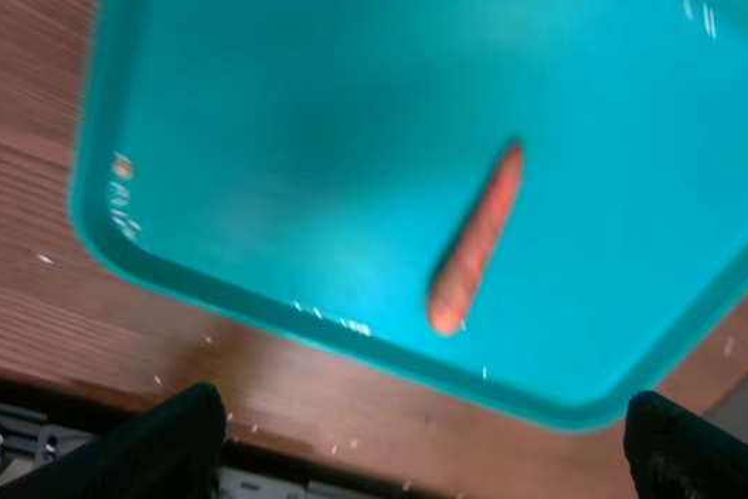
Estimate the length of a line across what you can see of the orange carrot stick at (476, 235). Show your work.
Physical span ≈ 12.7 cm
Opposite edges: (436, 330), (516, 144)
Span in the image = sqrt((516 - 436)^2 + (330 - 144)^2) = 202 px
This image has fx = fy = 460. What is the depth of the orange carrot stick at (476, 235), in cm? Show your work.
Depth = focal length * physical span / span in the image = 460 * 12.7 / 202 = 28.9 cm
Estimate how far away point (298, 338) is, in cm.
31.3
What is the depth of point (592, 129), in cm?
27.0
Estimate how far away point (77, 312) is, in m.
0.313
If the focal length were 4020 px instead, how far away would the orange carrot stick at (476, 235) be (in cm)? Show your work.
Depth = focal length * physical span / span in the image = 4020 * 12.7 / 202 = 252.7 cm
